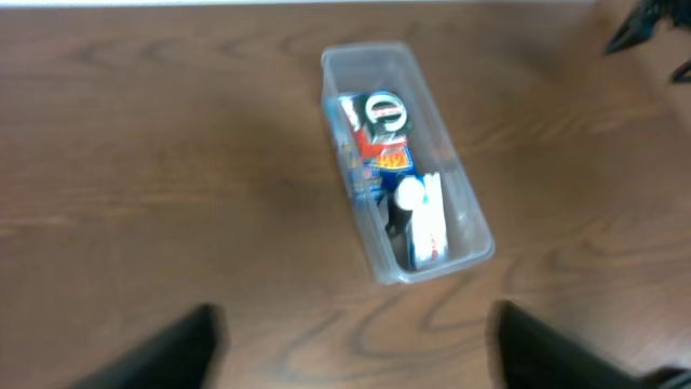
1. Tell me how far into the scene the surface at (27,305) sits, measured from the camera.
37.4 centimeters
2. More than 10 centimeters between the camera and the surface at (512,322)? True or false?
false
3. Find the distance between the surface at (188,208) and the camera.
44.9 centimeters
4. How far would I have to move to get from the surface at (667,169) to the surface at (512,322) in a straight line?
81.6 centimeters
5. how far the surface at (53,266) from the surface at (27,305)
4.4 centimeters
6. What distance separates the surface at (188,208) from the surface at (267,212)?
9.9 centimeters
7. Looking at this photo, is the surface at (667,169) farther from the camera than the surface at (267,212)? True or false?
true
8. What's the depth of the surface at (53,266) in this frame?
39.3 centimeters
